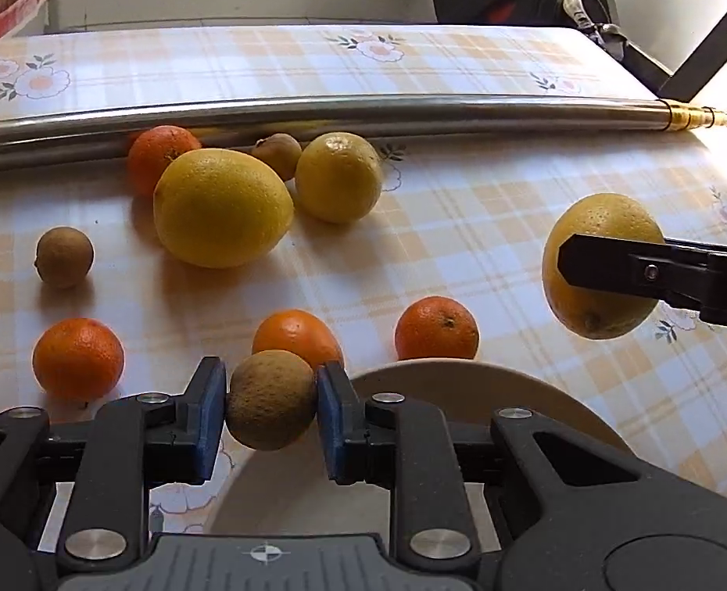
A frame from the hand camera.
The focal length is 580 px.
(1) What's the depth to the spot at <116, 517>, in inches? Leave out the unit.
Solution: 2.6
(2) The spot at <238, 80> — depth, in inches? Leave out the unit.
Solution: 14.8
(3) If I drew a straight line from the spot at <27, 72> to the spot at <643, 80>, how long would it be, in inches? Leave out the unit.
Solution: 39.6
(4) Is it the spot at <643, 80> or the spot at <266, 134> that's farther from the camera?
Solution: spot at <643, 80>
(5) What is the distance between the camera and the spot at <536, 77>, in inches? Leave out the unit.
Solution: 19.5
